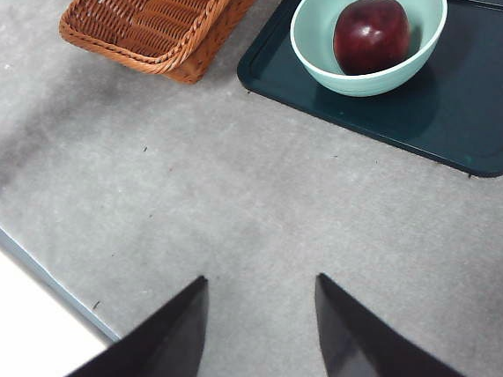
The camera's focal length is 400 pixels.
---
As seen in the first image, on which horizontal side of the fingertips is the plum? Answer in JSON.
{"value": "right"}

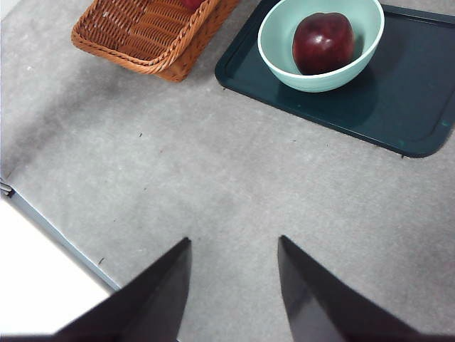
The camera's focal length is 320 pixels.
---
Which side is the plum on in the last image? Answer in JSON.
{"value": "right"}

